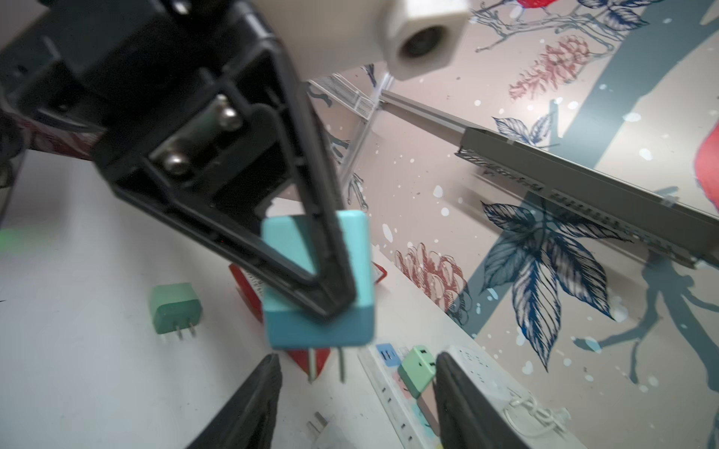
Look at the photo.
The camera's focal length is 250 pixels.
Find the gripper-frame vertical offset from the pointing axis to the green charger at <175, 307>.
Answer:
Down by 11.4 centimetres
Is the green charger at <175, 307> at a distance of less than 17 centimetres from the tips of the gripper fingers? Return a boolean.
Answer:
False
